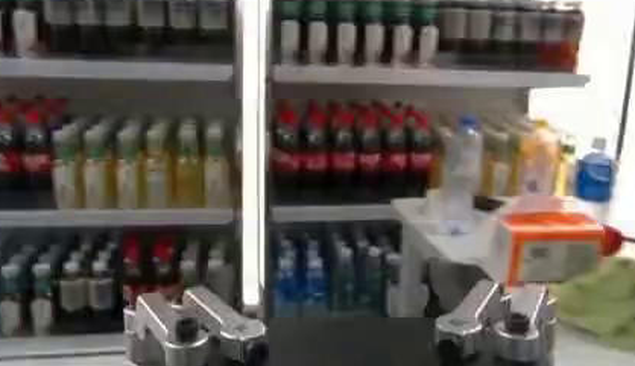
Taking depth into account, what's the distance between the surface at x=612, y=99 and the surface at x=521, y=107 (meters)? Digits only.
Answer:
0.5
Taking depth into account, what's the distance between the surface at x=307, y=88 and the surface at x=101, y=269 (meters)? Digits only.
Answer:
0.8
Taking depth into account, what's the distance between the surface at x=280, y=213 and the surface at x=593, y=111 (meters)? Digits only.
Answer:
1.3
How far does the camera sit from the surface at x=426, y=187 (meters)? Digits only.
Answer:
1.4
Is the distance from the camera to the surface at x=593, y=111 greater than the distance to the surface at x=280, y=213?
Answer:
Yes.
Given 0.7 m, is the surface at x=307, y=88 nearer the camera than that?
Answer:
No.
Farther one, the surface at x=612, y=99 or the surface at x=101, y=269?
Answer:
surface at x=612, y=99
What's the distance to the surface at x=521, y=107 from the camera position (meters)? Digits only.
Answer:
1.7
